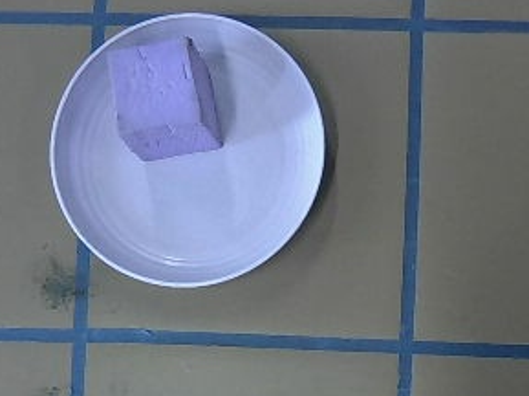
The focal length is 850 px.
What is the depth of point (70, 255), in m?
0.630
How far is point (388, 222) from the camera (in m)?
0.620
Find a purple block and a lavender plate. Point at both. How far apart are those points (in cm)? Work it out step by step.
Purple block: pixel (160, 98), depth ≈ 57.0 cm
Lavender plate: pixel (249, 233), depth ≈ 61.6 cm
Gap in the image plane ≈ 10.3 cm
Depth gap = 61.6 - 57.0 = 4.6 cm
Distance = √(gap in the image plane² + depth gap²) = √(10.3² + 4.6²) = 11.3 cm
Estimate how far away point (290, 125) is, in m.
0.619
